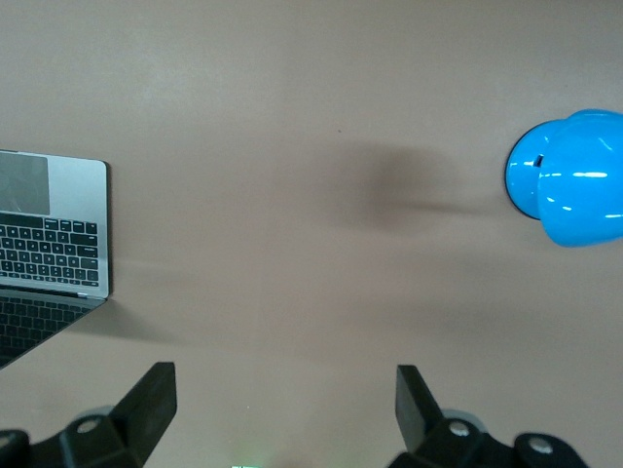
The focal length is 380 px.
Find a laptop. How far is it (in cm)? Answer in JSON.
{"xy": [54, 270], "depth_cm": 57.3}
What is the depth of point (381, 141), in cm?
53.1
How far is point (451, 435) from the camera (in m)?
0.100
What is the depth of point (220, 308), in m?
0.589
